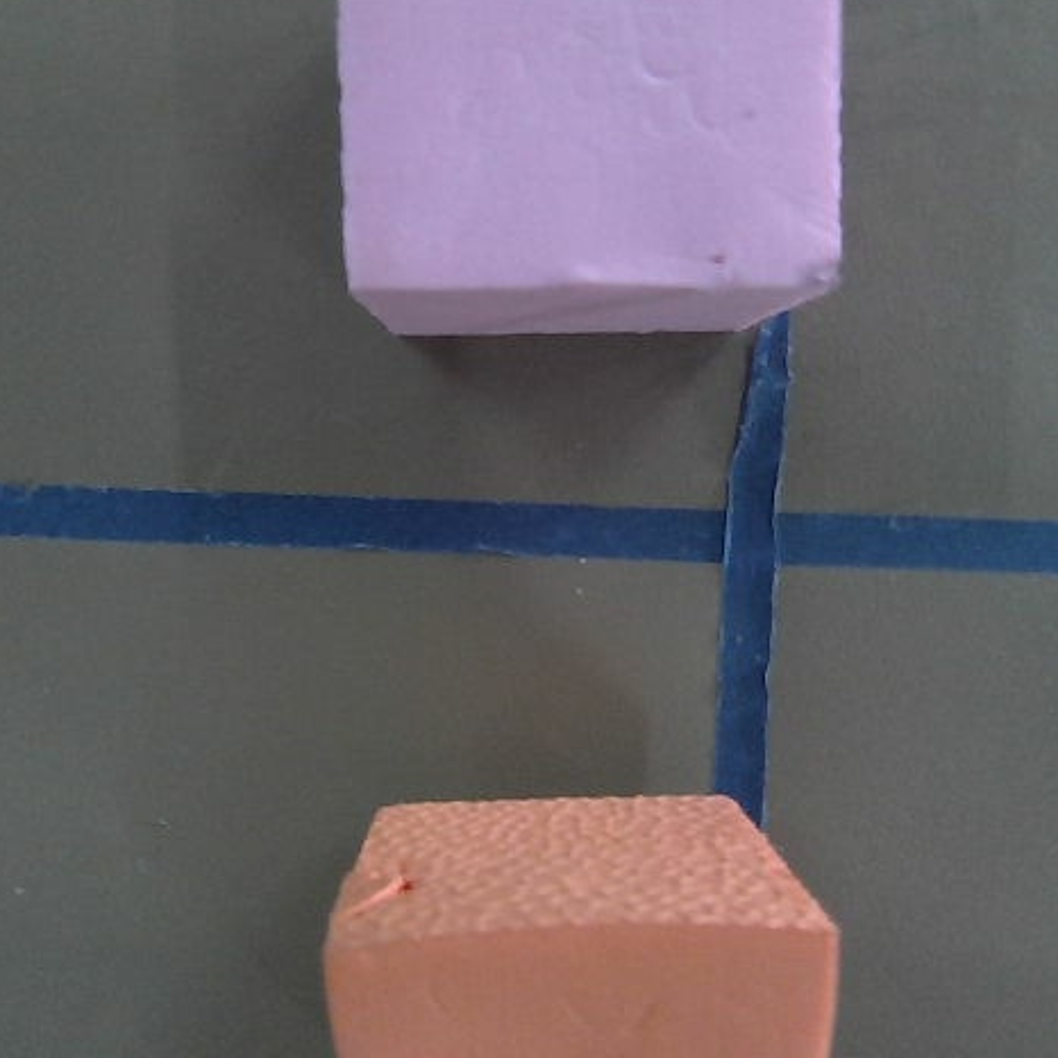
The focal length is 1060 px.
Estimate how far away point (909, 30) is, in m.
0.186
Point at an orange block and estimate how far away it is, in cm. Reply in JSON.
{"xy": [577, 934], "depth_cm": 11.8}
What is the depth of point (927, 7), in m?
0.186
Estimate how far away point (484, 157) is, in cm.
13.0
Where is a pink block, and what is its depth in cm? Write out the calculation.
Pixel: (589, 137)
Endpoints: (341, 152), (841, 152)
Size in the image = 841 − 341 = 500 px
Real size ≈ 6.1 cm
Distance = focal length × real size / size in the image = 1060 × 6.1 / 500 = 12.9 cm
